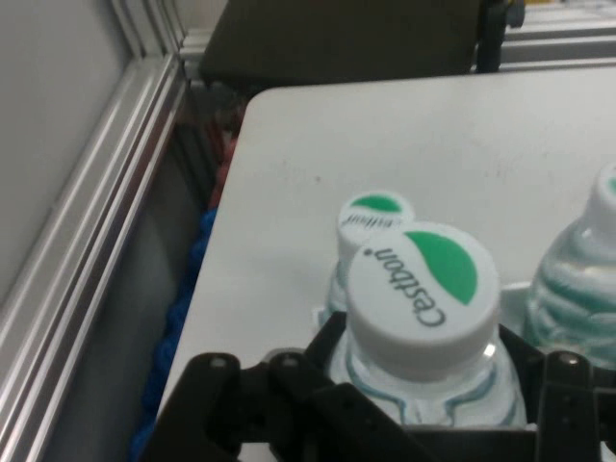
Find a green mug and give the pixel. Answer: Green mug not visible
In terms of distance to the camera, which is greater: the cap @ (x=423, y=287) or the spot at (x=367, y=143)? Answer: spot at (x=367, y=143)
